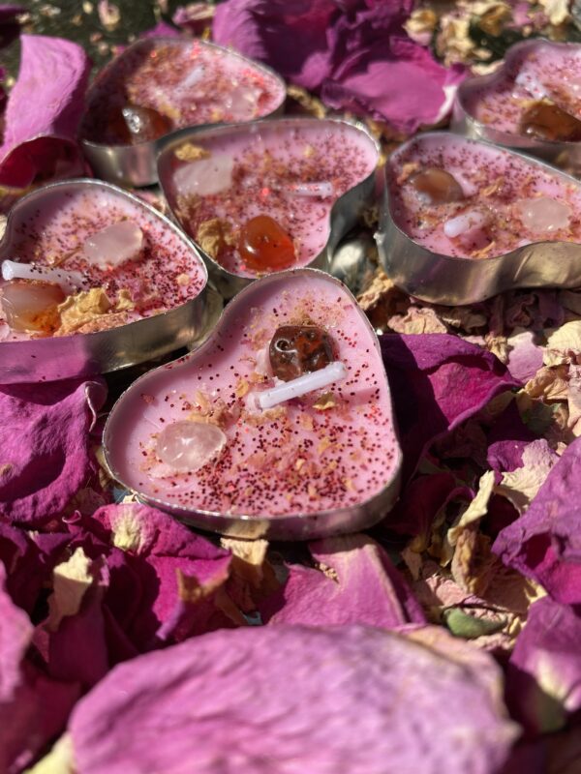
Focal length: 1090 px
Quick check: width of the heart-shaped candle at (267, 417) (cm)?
3.6
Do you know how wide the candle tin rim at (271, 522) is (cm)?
3.5
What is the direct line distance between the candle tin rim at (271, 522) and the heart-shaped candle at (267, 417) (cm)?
1.6
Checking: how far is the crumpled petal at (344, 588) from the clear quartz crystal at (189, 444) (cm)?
2.7
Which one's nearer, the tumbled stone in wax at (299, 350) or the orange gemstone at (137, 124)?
tumbled stone in wax
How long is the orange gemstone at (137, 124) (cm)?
1.0
